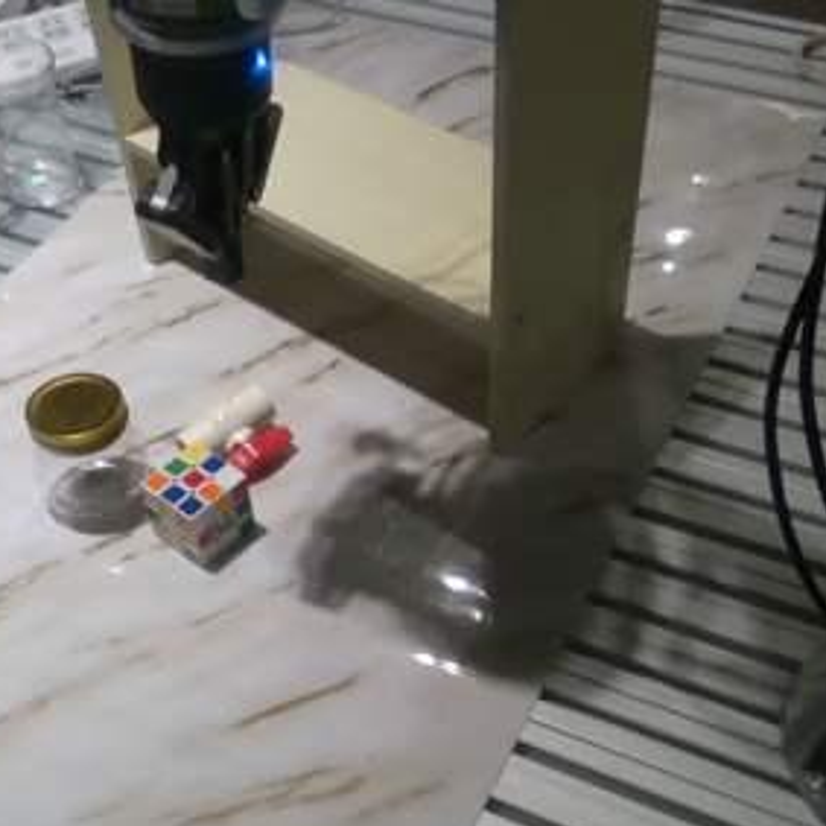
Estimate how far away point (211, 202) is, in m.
0.776
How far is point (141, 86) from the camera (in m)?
0.716
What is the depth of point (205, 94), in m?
0.700
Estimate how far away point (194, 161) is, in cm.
73.5
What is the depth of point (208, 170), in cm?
75.2
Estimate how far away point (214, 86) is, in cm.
69.8
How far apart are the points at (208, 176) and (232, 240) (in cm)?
7.0
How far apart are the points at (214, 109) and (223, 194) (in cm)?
6.5
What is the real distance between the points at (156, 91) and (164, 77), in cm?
1.3
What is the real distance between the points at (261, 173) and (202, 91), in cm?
11.4
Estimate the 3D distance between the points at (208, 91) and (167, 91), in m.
0.022
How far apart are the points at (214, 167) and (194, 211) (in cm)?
4.8
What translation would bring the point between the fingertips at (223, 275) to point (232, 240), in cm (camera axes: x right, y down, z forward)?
0.8, -1.8, -1.9
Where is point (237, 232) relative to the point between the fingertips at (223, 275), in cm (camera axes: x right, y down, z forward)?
1.2, -2.2, -2.6
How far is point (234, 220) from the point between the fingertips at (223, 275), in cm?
4.2
